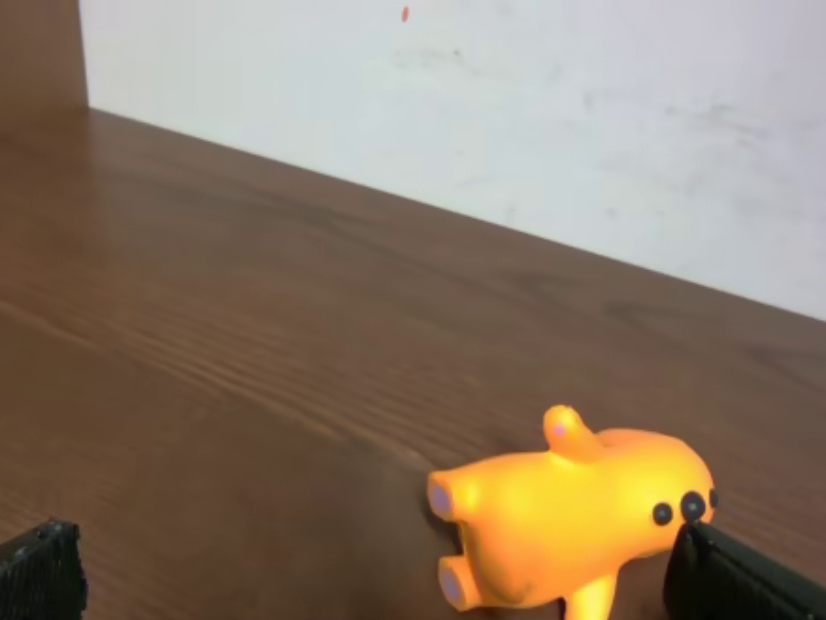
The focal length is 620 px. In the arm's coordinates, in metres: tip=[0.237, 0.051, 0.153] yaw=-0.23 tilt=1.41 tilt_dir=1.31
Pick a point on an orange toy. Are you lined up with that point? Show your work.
Orange toy: pixel (570, 509)
Going straight down, the gripper lands: below the picture
Error right in the picture ≈ 0.100 m
Error up in the picture ≈ 0.103 m
Picture right, in the arm's axes = (cos(yaw), sin(yaw)) = (cos(-0.23), sin(-0.23)) = (0.974, -0.228)
Picture up, in the arm's axes = (-sin(yaw), cos(yaw)) = (0.228, 0.974)
Move = error right × picture right + error up × picture up = 0.100 × (0.974, -0.228) + 0.103 × (0.228, 0.974) = (0.121, 0.078) m
Target = tip + move = (0.237, 0.051) + (0.121, 0.078) = (0.358, 0.129) m
Distance to move = √(0.121² + 0.078²) = 0.144 m
Lined up (within 0.02 m)? 0.144 ≥ 0.02, so no
